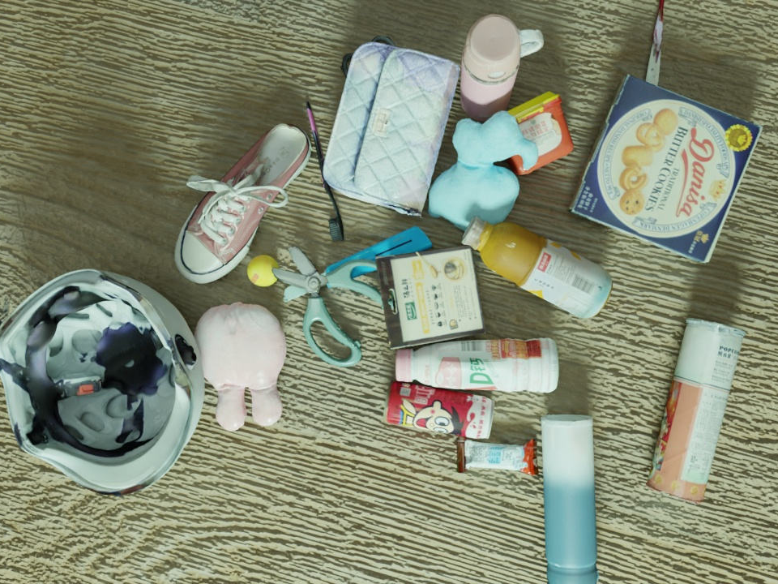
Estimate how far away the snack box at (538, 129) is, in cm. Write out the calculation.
Opposite edges: (540, 94), (540, 167)
Real size parallel to the image plane ≈ 9.1 cm
Size in pixels = 167 - 94 = 73 px
Focal length ≈ 740 px
Depth = focal length * real size / size in pixels = 740 * 9.1 / 73 = 92.2 cm
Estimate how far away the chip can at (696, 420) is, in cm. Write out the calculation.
Opposite edges: (715, 322), (672, 495)
Real size parallel to the image plane ≈ 21.7 cm
Size in pixels = sqrt((715 - 672)^2 + (495 - 322)^2) = 178 px
Depth = focal length * real size / size in pixels = 740 * 21.7 / 178 = 90.2 cm
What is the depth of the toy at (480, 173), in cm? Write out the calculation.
Opposite edges: (509, 113), (458, 227)
Real size parallel to the image plane ≈ 15.4 cm
Size in pixels = sqrt((509 - 458)^2 + (227 - 113)^2) = 125 px
Depth = focal length * real size / size in pixels = 740 * 15.4 / 125 = 91.2 cm
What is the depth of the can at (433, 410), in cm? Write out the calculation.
Opposite edges: (387, 402), (492, 420)
Real size parallel to the image plane ≈ 13.2 cm
Size in pixels = sqrt((492 - 387)^2 + (420 - 402)^2) = 107 px
Depth = focal length * real size / size in pixels = 740 * 13.2 / 107 = 91.3 cm
